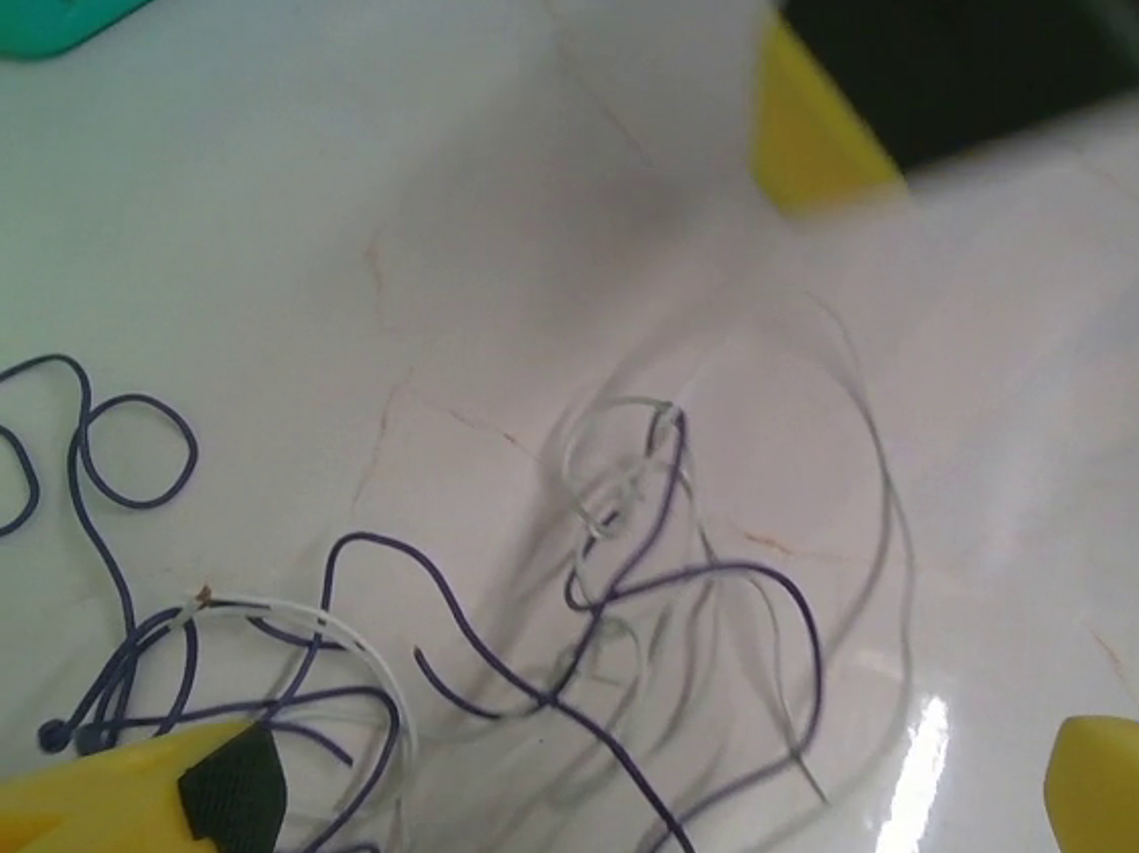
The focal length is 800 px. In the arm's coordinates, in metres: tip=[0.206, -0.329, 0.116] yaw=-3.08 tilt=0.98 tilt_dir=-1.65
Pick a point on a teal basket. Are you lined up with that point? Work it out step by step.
Teal basket: pixel (51, 17)
Where the gripper would land if it went straight down: (577, 836)
Error right in the image ≈ -0.170 m
Error up in the image ≈ 0.220 m
Image right, in the arm's axes = (cos(yaw), sin(yaw)) = (cos(-3.08), sin(-3.08)) = (-0.998, -0.062)
Image up, in the arm's axes = (-sin(yaw), cos(yaw)) = (0.062, -0.998)
Move = error right × image right + error up × image up = -0.170 × (-0.998, -0.062) + 0.220 × (0.062, -0.998) = (0.183, -0.209) m
New position = tip + move = (0.206, -0.329) + (0.183, -0.209) = (0.389, -0.538) m
Length of the move = √(0.183² + (-0.209)²) = 0.278 m
Lined up (within 0.02 m)? 0.278 ≥ 0.02, so no
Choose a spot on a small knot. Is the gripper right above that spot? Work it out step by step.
Small knot: pixel (55, 736)
Where the gripper would land if it went straight down: (577, 836)
Error right in the image ≈ -0.113 m
Error up in the image ≈ 0.018 m
Image right, in the arm's axes = (cos(yaw), sin(yaw)) = (cos(-3.08), sin(-3.08)) = (-0.998, -0.062)
Image up, in the arm's axes = (-sin(yaw), cos(yaw)) = (0.062, -0.998)
Move = error right × image right + error up × image up = -0.113 × (-0.998, -0.062) + 0.018 × (0.062, -0.998) = (0.114, -0.011) m
New position = tip + move = (0.206, -0.329) + (0.114, -0.011) = (0.320, -0.340) m
Length of the move = √(0.114² + (-0.011)²) = 0.115 m
Lined up (within 0.02 m)? 0.115 ≥ 0.02, so no
